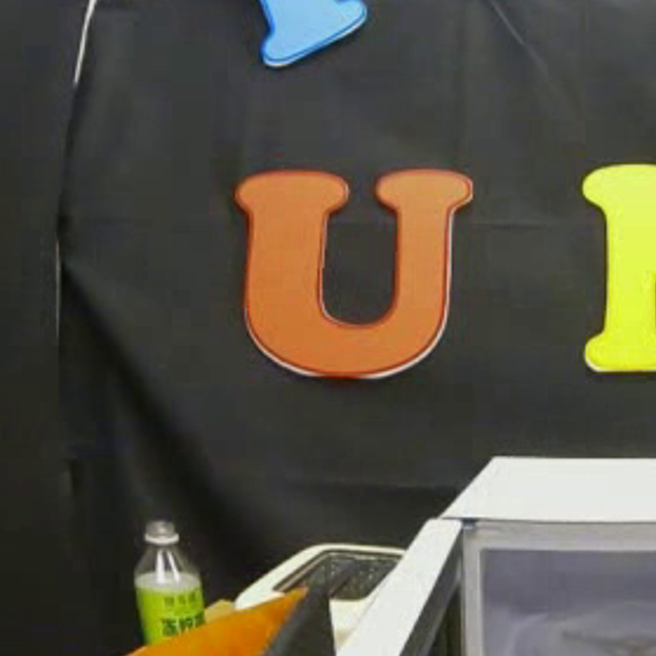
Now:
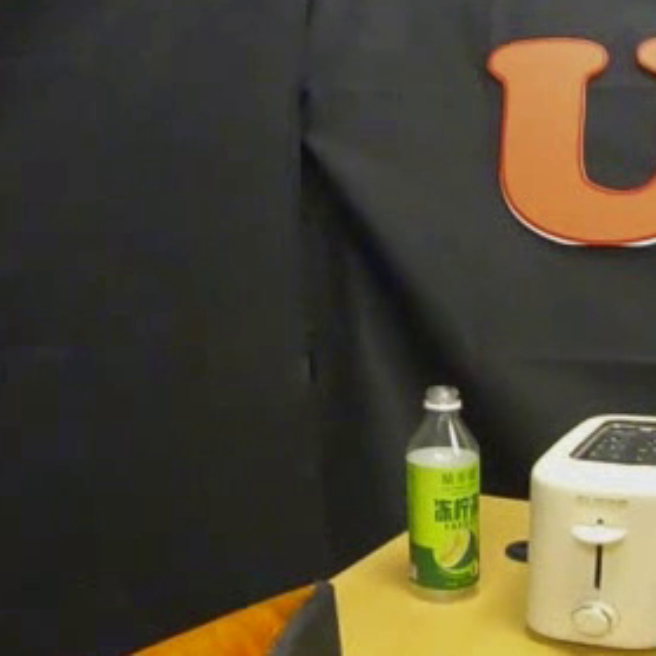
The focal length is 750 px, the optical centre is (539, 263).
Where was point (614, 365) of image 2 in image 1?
[352, 488]
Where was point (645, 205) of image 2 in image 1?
[378, 339]
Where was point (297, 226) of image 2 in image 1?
[58, 346]
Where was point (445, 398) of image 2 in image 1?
[163, 532]
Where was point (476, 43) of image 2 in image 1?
[226, 172]
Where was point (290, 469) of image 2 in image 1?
[63, 577]
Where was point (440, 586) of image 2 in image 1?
out of view
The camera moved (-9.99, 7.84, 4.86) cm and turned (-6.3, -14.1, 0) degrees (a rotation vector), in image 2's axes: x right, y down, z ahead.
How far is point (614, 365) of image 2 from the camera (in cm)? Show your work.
Same point in image 1: (352, 488)
Lens distortion: too large to triangulate
Estimated depth ~ 88.3 cm
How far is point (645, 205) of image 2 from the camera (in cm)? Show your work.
Same point in image 1: (378, 339)
Lens distortion: too large to triangulate
Estimated depth ~ 88.5 cm
